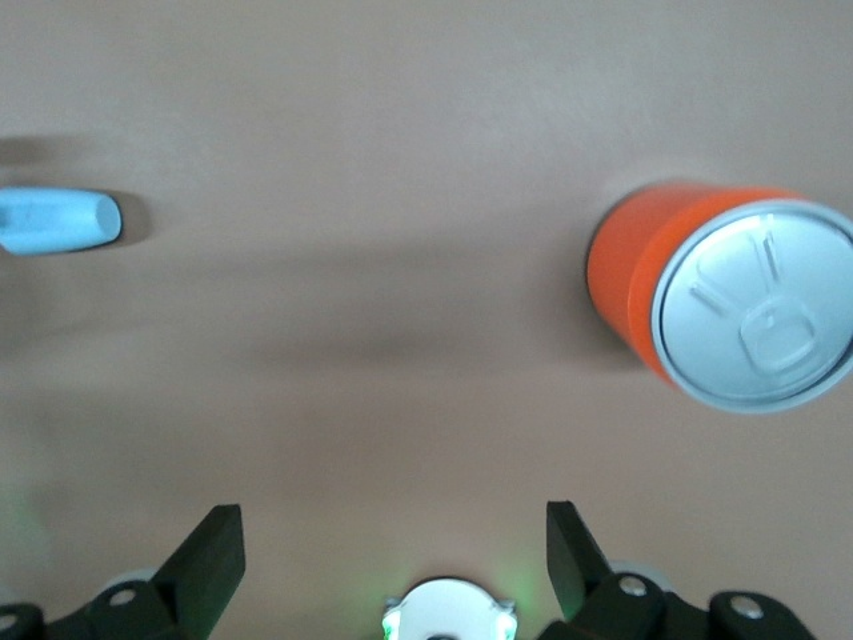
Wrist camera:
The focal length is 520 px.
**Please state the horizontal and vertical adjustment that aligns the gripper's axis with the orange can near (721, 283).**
right: 23.1 centimetres, up: 6.3 centimetres

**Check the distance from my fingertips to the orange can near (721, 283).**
32.9 centimetres

